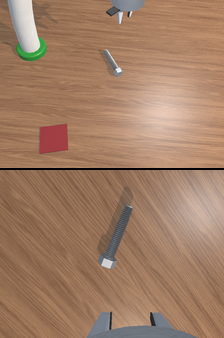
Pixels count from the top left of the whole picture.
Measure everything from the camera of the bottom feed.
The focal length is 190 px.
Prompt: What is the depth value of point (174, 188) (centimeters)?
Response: 28.5 cm.

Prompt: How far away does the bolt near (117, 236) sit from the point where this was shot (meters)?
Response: 0.289 m.

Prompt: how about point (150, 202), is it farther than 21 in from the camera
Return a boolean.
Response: False

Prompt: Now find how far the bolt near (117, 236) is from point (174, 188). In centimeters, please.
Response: 11.0 cm.

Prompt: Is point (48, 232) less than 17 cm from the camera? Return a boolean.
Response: False

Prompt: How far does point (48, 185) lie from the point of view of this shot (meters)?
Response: 0.290 m.

